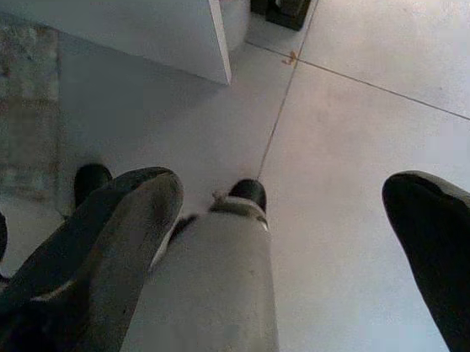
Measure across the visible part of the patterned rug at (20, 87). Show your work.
True size ~ 32.3 cm
Edge pixels: (20, 20), (20, 194)
Size in the image = 194 - 20 = 174 px
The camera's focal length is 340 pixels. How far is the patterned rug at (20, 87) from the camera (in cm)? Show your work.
Depth = focal length * true size / size in the image = 340 * 32.3 / 174 = 63.1 cm
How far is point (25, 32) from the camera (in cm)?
61.5
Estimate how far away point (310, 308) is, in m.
0.642
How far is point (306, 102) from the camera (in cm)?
62.5
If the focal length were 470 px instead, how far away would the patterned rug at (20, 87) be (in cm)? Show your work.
Depth = focal length * true size / size in the image = 470 * 32.3 / 174 = 87.2 cm
